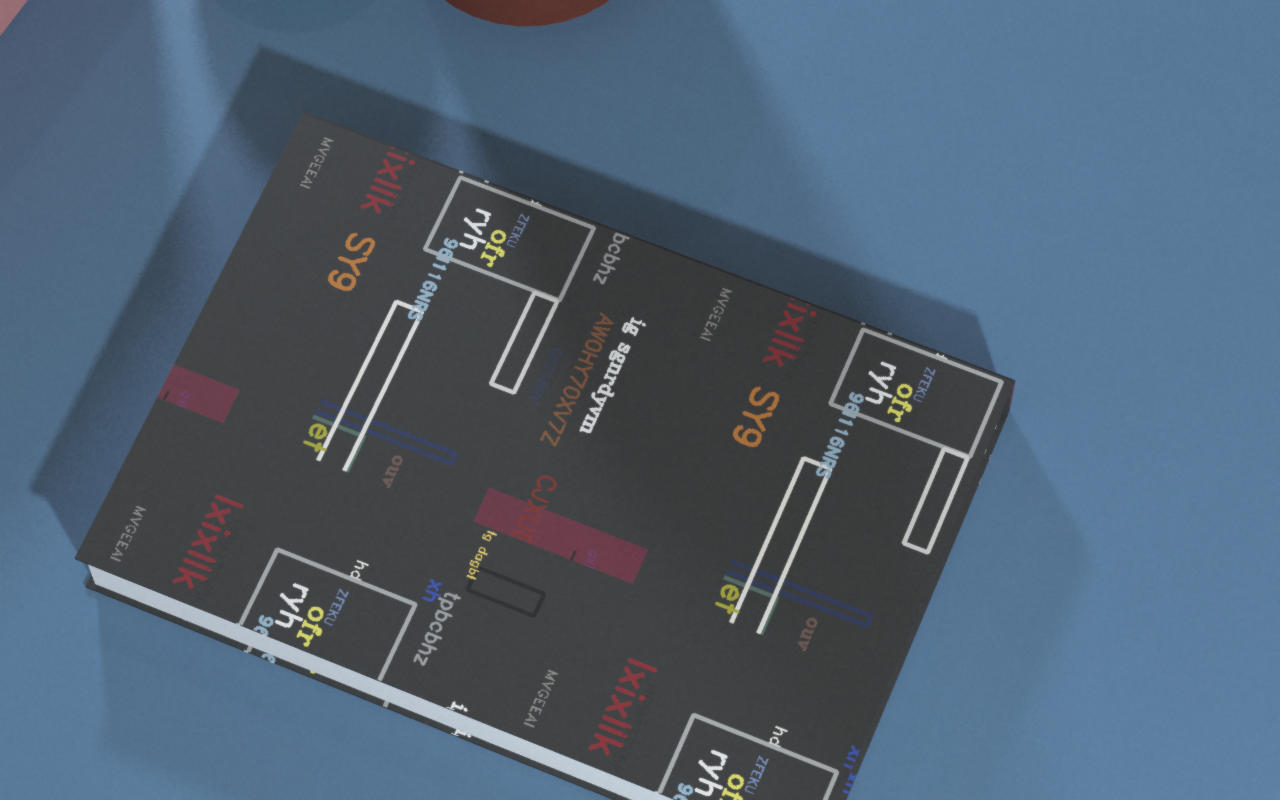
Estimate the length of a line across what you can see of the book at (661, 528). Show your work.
Actual size: about 19.4 cm
Opposite edges: (188, 338), (916, 631)
Apparent size = sqrt((916 - 188)^2 + (631 - 338)^2) = 785 px
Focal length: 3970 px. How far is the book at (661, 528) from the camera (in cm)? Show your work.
Distance = focal length * actual size / apparent size = 3970 * 19.4 / 785 = 98.1 cm
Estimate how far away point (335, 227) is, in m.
0.993
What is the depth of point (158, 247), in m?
1.014
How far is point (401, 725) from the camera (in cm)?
96.2
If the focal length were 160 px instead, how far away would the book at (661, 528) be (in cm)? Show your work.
Distance = focal length * actual size / apparent size = 160 * 19.4 / 785 = 4.0 cm
